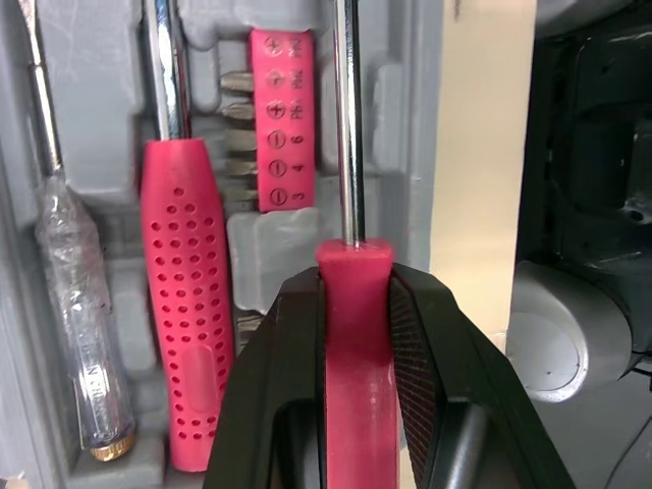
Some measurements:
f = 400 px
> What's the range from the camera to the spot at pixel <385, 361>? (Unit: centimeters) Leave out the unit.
9.4
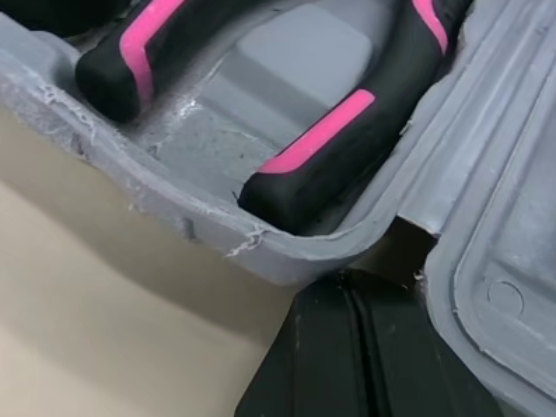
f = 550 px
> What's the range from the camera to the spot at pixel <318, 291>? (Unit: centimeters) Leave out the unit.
8.2
